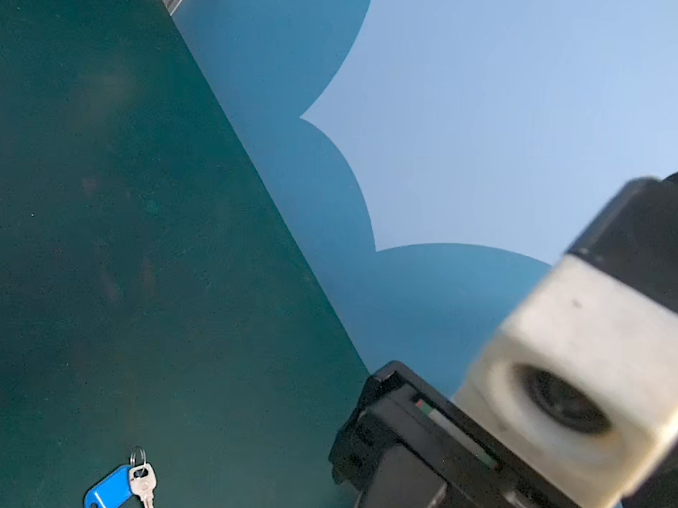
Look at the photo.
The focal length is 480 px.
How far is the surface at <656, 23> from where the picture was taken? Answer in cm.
57.8 centimeters
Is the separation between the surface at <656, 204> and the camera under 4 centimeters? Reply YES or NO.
NO
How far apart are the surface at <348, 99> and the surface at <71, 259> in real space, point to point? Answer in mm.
440 millimeters
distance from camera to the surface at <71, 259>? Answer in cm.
39.2 centimeters
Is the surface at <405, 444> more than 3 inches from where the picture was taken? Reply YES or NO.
YES
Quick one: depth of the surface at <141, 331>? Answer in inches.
16.3 inches
